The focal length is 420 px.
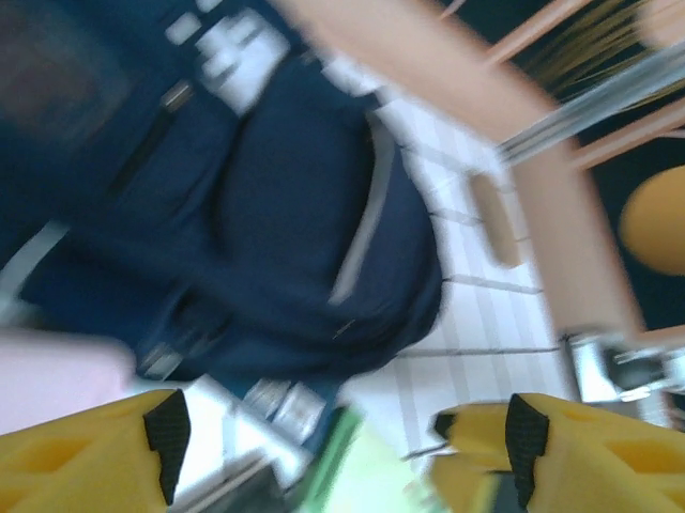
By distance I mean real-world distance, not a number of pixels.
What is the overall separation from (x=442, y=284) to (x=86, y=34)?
1.134ft

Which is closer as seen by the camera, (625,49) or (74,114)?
(74,114)

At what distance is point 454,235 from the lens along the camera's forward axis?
0.61 meters

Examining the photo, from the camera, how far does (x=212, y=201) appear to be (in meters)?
0.28

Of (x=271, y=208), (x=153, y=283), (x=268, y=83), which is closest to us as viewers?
(x=153, y=283)

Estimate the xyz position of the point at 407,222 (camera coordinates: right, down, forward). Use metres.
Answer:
(0.061, -0.033, 0.390)

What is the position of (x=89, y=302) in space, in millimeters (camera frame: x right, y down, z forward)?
(-139, 24, 233)

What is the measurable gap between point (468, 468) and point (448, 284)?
37.4cm

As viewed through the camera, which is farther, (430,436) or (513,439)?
(430,436)

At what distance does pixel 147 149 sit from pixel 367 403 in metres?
0.29

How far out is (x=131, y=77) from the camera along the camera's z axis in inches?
10.72

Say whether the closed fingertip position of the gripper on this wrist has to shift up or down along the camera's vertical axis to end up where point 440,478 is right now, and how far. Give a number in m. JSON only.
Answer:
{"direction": "down", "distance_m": 0.079}

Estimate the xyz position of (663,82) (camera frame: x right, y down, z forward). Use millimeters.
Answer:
(543, -297, 707)

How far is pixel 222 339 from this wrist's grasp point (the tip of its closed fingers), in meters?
0.20

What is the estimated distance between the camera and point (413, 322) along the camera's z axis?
1.206ft

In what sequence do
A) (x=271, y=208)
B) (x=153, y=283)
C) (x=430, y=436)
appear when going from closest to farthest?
(x=153, y=283)
(x=271, y=208)
(x=430, y=436)

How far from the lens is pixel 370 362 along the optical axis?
0.34 meters

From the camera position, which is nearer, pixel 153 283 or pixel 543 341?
pixel 153 283

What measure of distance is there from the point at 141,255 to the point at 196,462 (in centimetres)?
14.7

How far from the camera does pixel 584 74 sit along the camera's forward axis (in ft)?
2.36

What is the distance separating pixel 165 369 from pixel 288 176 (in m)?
0.16

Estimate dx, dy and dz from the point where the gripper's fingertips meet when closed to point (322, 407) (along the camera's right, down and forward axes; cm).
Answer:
(-1.7, 9.2, 26.6)

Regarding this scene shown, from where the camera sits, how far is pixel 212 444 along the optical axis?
29.8 centimetres

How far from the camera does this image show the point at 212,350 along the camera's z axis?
0.895 feet

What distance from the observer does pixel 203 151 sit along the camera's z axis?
0.945 feet

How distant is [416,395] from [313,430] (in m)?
0.15

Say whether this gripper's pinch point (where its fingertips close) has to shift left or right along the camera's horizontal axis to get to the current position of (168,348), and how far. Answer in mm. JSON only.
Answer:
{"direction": "left", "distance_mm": 107}
